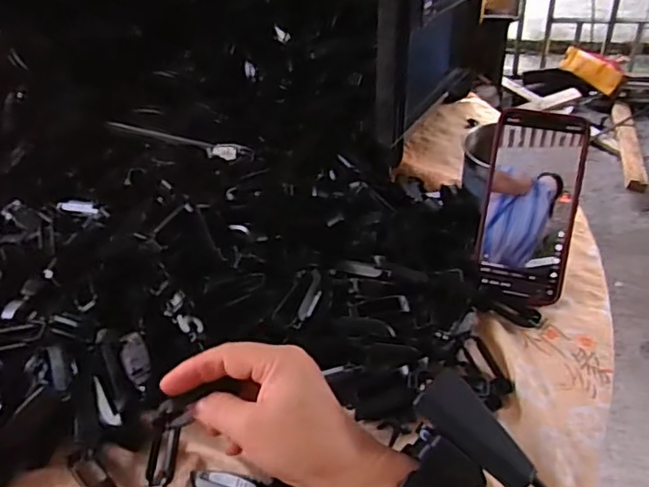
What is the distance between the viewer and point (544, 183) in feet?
1.582

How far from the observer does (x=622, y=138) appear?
2.210 metres

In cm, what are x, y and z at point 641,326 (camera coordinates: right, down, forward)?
(82.1, 21.6, 144.1)

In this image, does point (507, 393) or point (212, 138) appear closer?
point (507, 393)

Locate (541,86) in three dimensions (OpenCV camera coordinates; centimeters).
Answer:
(98.3, -71.1, 254.9)

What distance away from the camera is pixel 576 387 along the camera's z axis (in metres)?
0.427

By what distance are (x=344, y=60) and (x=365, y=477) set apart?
49.9 centimetres

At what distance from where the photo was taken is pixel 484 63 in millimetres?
2270

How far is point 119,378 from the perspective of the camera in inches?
16.37

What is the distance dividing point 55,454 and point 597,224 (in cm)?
182.3

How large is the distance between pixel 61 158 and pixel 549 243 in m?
0.533

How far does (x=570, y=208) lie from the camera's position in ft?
1.560

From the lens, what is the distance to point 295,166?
0.554m

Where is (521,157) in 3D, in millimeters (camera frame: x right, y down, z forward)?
(169, -74, 486)

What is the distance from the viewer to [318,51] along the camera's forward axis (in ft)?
2.273

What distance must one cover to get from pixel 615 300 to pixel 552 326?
1242mm

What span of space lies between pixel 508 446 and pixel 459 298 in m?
0.179

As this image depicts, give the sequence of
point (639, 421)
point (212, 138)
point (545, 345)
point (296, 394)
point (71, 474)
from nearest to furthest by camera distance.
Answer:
point (296, 394) < point (71, 474) < point (545, 345) < point (212, 138) < point (639, 421)

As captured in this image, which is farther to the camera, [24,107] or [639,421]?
[639,421]

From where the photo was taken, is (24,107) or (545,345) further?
(24,107)

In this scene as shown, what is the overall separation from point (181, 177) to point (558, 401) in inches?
14.07

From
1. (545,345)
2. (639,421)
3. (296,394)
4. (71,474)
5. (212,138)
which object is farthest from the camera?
(639,421)

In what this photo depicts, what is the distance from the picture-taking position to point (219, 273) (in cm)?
44.9
